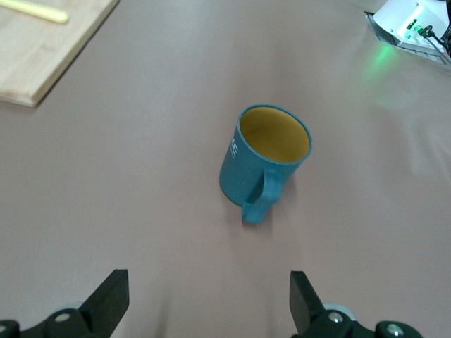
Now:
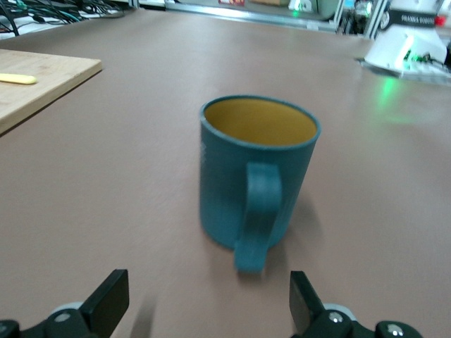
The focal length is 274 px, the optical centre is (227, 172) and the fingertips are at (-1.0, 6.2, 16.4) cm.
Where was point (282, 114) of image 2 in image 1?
[289, 125]
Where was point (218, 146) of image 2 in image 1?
[247, 154]
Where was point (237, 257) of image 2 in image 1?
[245, 213]
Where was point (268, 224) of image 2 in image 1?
[269, 204]
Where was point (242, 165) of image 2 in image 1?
[261, 168]
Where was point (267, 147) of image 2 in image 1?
[278, 163]
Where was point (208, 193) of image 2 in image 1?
[232, 173]
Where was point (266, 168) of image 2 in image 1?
[275, 173]
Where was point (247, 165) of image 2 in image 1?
[264, 170]
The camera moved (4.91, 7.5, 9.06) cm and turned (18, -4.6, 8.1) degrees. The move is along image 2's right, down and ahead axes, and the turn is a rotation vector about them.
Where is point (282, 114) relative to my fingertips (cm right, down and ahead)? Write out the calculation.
Same point in image 1: (289, 125)
Lens distortion: small
Corrected for the turn = (289, 125) rotated by (-18, 4.6, -8.1) degrees = (311, 201)
Disparity in y = 201 - 114 = 87 px
Pixels from centre = 201 - 172 = 29 px
Depth = (focal length * move down - pixels from centre * move ahead) / disparity = (274 * 7.5 - 29 * 9.06) / 87 = (2055 - 262.74) / 87 = 1792.26 / 87 = 20.6 cm
Right of the camera = (x - centre x) * depth / focal length = (282 - 227) * 20.6 / 274 = 4.1 cm
Down from the camera = (y - centre y) * depth / focal length = (114 - 172) * 20.6 / 274 = -4.4 cm
From the fingertips = (right, down, depth) - fingertips = (4.1, -4.4, 20.6) - (-1.0, 6.2, 16.4) = (5.1, -10.6, 4.2) cm
Between the fingers? no
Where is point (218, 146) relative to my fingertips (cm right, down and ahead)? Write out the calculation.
Same point in image 1: (247, 154)
Lens distortion: small
Corrected for the turn = (247, 154) rotated by (-18, 4.6, -8.1) degrees = (274, 237)
Disparity in y = 237 - 146 = 91 px
Pixels from centre = 237 - 172 = 65 px
Depth = (focal length * move down - pixels from centre * move ahead) / disparity = (274 * 7.5 - 65 * 9.06) / 91 = (2055 - 588.9) / 91 = 1466.1 / 91 = 16.1 cm
Right of the camera = (x - centre x) * depth / focal length = (218 - 227) * 16.1 / 274 = -0.5 cm
Down from the camera = (y - centre y) * depth / focal length = (146 - 172) * 16.1 / 274 = -1.5 cm
From the fingertips = (right, down, depth) - fingertips = (-0.5, -1.5, 16.1) - (-1.0, 6.2, 16.4) = (0.5, -7.7, -0.3) cm
Between the fingers? no
